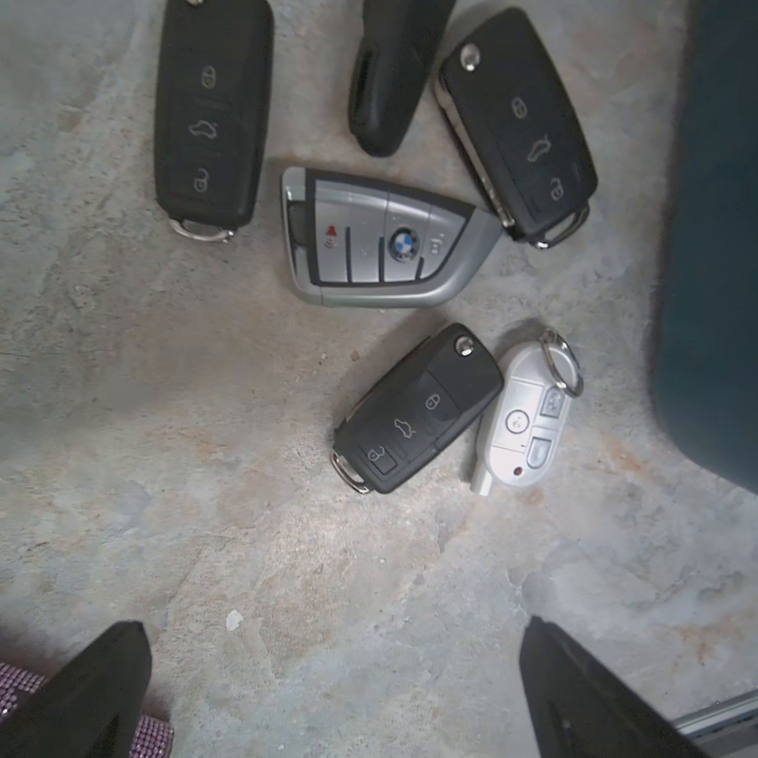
Prompt: If the image were mirrored left to right before planning, on which side, right or left, would the black key @ [503, 98] appear?
A) left B) right
Response: A) left

Prompt: Which side of the silver key fob @ [385, 246], right or left in the camera view, faces away from the white fob @ [524, 419]?
A) left B) right
Response: A) left

Prompt: Should the operator aim the camera further right or left to frame the black key @ [503, 98] in the middle?
A) left B) right
Response: B) right

Prompt: Relative to the white fob @ [524, 419], which way, right or left in the camera view, is the gripper's sideways misalignment?
A) left B) right
Response: A) left

